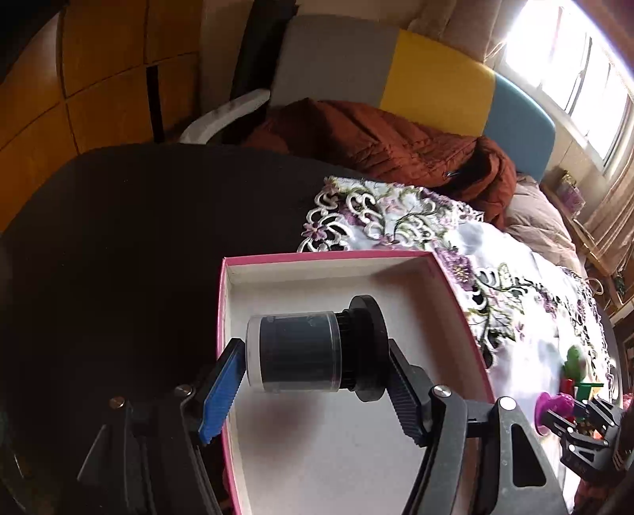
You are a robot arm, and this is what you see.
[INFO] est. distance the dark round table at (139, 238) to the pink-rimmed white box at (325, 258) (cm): 20.3
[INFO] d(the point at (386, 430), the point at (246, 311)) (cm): 13.9
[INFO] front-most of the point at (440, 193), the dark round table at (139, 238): dark round table at (139, 238)
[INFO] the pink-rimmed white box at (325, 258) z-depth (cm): 19.4
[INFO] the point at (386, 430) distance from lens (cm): 14.2
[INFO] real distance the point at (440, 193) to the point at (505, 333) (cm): 41.4
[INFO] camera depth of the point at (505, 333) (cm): 20.1
